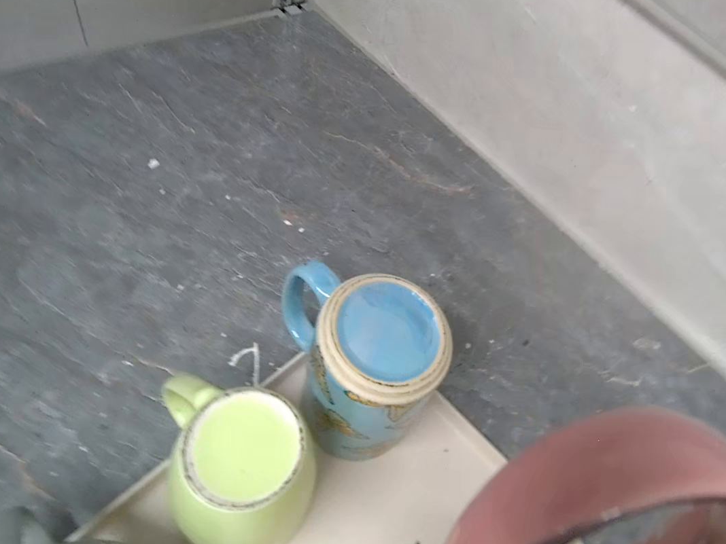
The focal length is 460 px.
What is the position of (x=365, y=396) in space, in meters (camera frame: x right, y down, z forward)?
(0.002, 0.066, 0.254)

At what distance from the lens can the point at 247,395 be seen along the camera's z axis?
24.9 cm

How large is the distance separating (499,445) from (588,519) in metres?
0.342

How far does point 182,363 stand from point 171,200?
15.3cm

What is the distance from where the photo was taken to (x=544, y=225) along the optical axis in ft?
1.760

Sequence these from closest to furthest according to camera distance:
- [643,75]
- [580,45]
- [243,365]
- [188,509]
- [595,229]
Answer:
[188,509] → [243,365] → [643,75] → [580,45] → [595,229]

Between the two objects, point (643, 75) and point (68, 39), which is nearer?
point (643, 75)

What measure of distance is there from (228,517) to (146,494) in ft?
0.379

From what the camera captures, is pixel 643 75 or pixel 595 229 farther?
pixel 595 229

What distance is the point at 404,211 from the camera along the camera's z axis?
503 mm

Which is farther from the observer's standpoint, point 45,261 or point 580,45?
point 580,45

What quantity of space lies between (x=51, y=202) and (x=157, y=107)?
0.466 ft

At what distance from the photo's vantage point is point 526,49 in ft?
1.720

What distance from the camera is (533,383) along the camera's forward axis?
40.7cm

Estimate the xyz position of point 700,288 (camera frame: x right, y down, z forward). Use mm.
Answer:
(396, 18, 478)

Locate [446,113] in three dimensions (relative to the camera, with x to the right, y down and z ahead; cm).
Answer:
(11.9, -20.5, 64.3)

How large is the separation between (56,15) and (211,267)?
1.178ft

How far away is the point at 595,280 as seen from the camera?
502 millimetres

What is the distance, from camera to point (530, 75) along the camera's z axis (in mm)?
532

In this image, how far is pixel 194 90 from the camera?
1.782 feet

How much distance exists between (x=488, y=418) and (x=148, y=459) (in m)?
0.254

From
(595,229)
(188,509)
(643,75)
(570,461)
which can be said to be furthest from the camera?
(595,229)

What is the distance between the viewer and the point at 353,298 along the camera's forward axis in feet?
0.929
